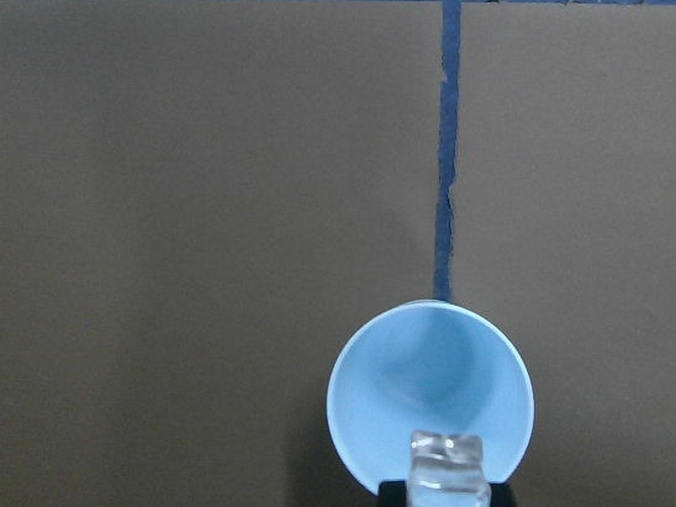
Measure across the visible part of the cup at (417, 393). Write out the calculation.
True size ≈ 7.8 cm
Edges: (327, 402), (531, 384)
Size in pixels = sqrt((531 - 327)^2 + (402 - 384)^2) = 205 px
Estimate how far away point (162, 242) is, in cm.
30.2
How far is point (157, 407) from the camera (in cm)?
30.0
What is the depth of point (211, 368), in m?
0.300
